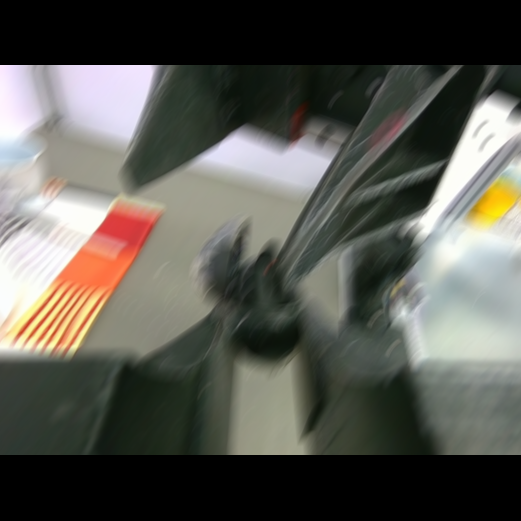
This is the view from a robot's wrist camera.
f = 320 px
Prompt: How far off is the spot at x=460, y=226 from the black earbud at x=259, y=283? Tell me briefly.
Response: Best guess: 87.2 centimeters.

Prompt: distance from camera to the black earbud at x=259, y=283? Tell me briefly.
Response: Maybe 10.3 centimeters.

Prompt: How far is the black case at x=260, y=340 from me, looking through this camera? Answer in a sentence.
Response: The camera is 9.8 centimeters from the black case at x=260, y=340.

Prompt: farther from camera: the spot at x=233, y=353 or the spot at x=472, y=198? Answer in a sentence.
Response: The spot at x=472, y=198 is the farther one.

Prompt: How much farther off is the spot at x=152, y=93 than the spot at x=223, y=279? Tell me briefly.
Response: Roughly 5.1 centimeters.

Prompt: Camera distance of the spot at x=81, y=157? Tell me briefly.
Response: 66.4 centimeters, roughly.

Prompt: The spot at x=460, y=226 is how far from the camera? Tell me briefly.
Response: Roughly 80.9 centimeters from the viewpoint.

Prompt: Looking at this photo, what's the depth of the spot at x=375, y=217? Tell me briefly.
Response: About 13.3 centimeters.

